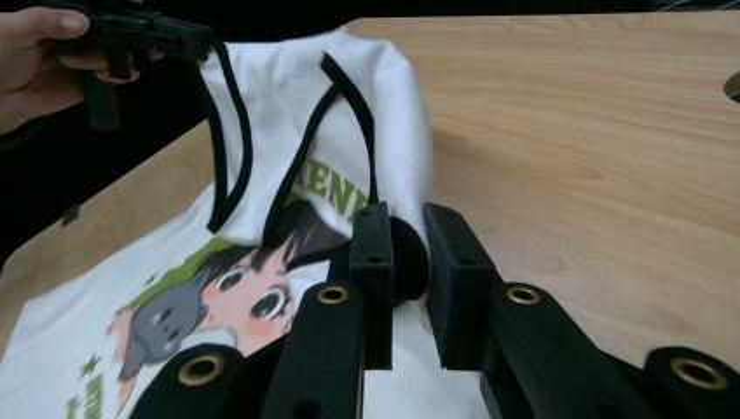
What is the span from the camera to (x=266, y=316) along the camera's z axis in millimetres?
228

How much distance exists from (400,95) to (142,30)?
24.1 cm

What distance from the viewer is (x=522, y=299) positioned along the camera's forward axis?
0.222 feet

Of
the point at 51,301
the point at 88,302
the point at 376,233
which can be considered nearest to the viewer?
the point at 376,233

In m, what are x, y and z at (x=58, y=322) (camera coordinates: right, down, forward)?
(-0.265, 0.097, 0.321)

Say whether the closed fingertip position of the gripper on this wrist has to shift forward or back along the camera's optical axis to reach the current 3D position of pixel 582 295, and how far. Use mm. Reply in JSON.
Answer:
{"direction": "forward", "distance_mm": 56}

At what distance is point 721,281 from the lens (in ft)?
0.495

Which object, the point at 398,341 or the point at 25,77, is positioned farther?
the point at 25,77

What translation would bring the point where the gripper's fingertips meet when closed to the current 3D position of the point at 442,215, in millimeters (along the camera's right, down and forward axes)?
(10, -5, -17)

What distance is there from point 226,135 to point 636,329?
283 millimetres

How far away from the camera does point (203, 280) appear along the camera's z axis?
0.278 metres

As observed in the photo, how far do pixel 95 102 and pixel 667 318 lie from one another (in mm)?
449

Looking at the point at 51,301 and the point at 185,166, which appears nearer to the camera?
the point at 51,301

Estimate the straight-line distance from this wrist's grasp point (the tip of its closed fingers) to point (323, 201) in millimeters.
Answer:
159

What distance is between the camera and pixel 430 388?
16.3 centimetres

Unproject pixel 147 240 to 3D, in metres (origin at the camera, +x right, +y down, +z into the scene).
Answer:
(-0.212, 0.030, 0.361)

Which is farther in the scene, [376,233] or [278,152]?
[278,152]

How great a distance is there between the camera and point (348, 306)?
0.212ft

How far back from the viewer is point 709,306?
147mm

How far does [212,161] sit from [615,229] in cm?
39.9

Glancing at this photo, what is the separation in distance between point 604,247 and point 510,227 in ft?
0.150

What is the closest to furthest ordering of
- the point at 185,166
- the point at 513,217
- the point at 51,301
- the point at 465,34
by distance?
the point at 513,217 < the point at 51,301 < the point at 465,34 < the point at 185,166

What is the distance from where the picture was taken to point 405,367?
17.4cm

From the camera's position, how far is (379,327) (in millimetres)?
73

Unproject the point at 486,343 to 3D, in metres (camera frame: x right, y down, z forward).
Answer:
(0.022, 0.026, 0.072)

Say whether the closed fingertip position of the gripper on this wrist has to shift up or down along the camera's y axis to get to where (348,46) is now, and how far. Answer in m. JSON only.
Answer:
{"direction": "up", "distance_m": 0.094}

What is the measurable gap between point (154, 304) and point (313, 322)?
27.5cm
